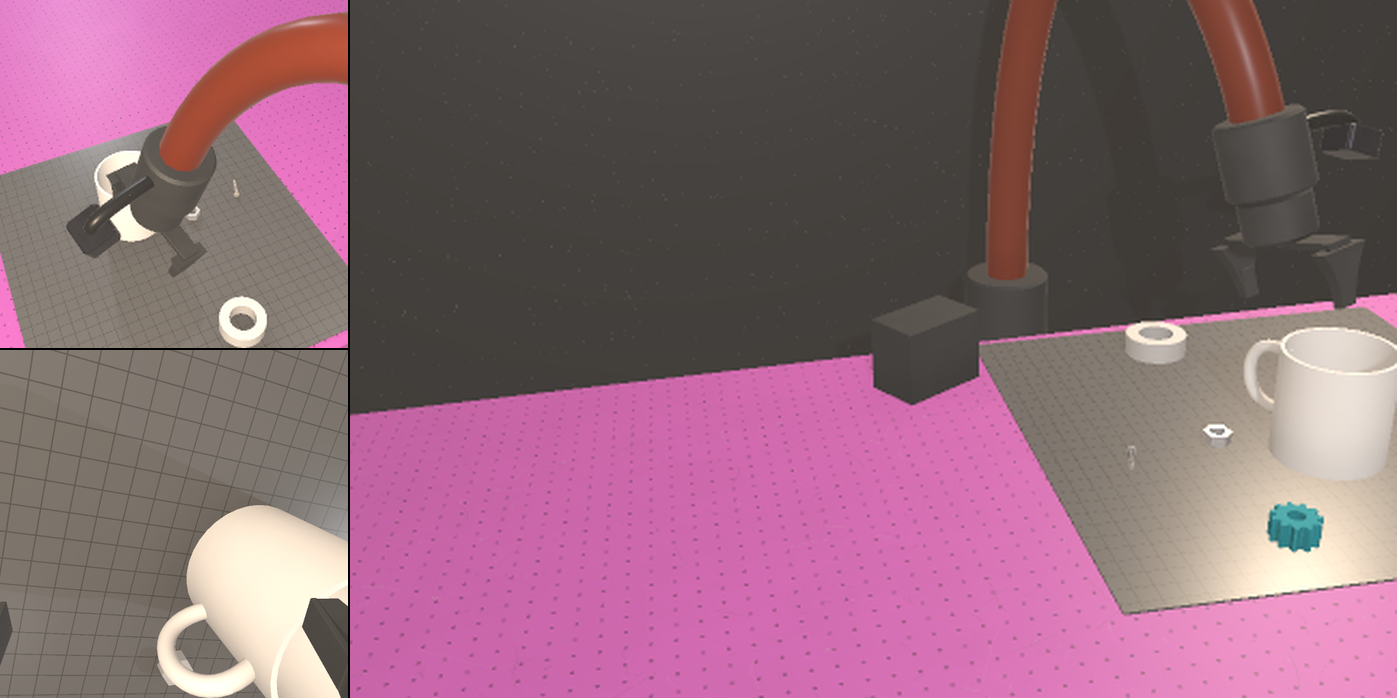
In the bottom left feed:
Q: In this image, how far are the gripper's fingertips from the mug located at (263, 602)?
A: 0.062 meters
